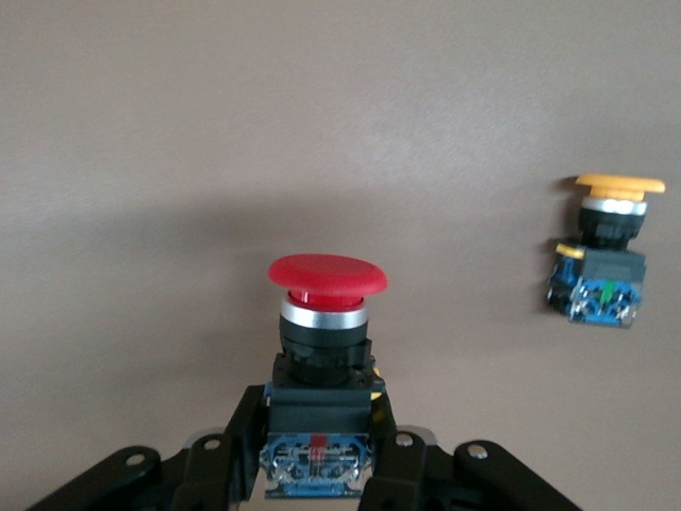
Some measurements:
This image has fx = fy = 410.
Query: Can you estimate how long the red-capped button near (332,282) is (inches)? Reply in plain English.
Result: The real-world length of the red-capped button near (332,282) comes to approximately 1.5 in.
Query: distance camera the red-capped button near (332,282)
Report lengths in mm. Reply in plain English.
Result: From the viewpoint of this photo, the red-capped button near (332,282) is 124 mm away.
